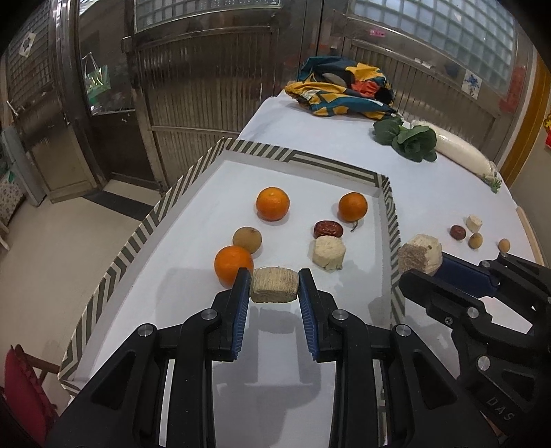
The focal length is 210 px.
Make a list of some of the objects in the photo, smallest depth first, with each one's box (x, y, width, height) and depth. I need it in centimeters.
1. white striped tray: [58, 138, 346, 257], 16.3 cm
2. brown longan fruit: [232, 227, 30, 27], 17.8 cm
3. dried red date: [314, 220, 29, 18], 19.9 cm
4. green leafy vegetable: [374, 117, 63, 46], 36.4 cm
5. colorful patterned cloth: [285, 56, 111, 64], 41.1 cm

